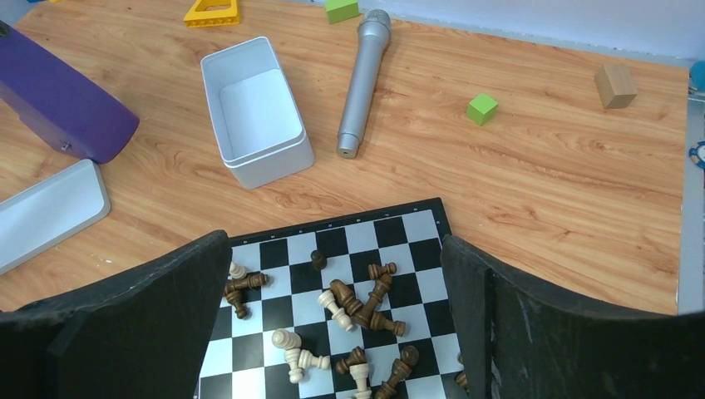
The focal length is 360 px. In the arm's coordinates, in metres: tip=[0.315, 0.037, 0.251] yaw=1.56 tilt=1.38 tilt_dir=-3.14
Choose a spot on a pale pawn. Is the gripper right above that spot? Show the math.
Pale pawn: pixel (327, 299)
Spot straight below the gripper: (366, 324)
Error right in the image: about -0.037 m
Error up in the image: about 0.024 m
Image right, in the arm's axes = (cos(yaw), sin(yaw)) = (cos(1.56), sin(1.56)) = (0.011, 1.000)
Image up, in the arm's axes = (-sin(yaw), cos(yaw)) = (-1.000, 0.011)
Move = error right * image right + error up * image up = -0.037 * (0.011, 1.000) + 0.024 * (-1.000, 0.011) = (-0.024, -0.037) m
Goal = tip + move = (0.315, 0.037) + (-0.024, -0.037) = (0.291, 0.000) m
Distance to move = sqrt((-0.024)^2 + (-0.037)^2) = 0.044 m
Lined up (within 0.02 m)? 0.044 >= 0.02, so no
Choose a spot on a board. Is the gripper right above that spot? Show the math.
Board: pixel (395, 234)
Spot straight below the gripper: (366, 324)
Error right in the image: about 0.033 m
Error up in the image: about 0.092 m
Image right, in the arm's axes = (cos(yaw), sin(yaw)) = (cos(1.56), sin(1.56)) = (0.011, 1.000)
Image up, in the arm's axes = (-sin(yaw), cos(yaw)) = (-1.000, 0.011)
Move = error right * image right + error up * image up = 0.033 * (0.011, 1.000) + 0.092 * (-1.000, 0.011) = (-0.092, 0.034) m
Goal = tip + move = (0.315, 0.037) + (-0.092, 0.034) = (0.223, 0.071) m
Distance to move = sqrt((-0.092)^2 + 0.034^2) = 0.098 m
Lined up (within 0.02 m)? 0.098 >= 0.02, so no
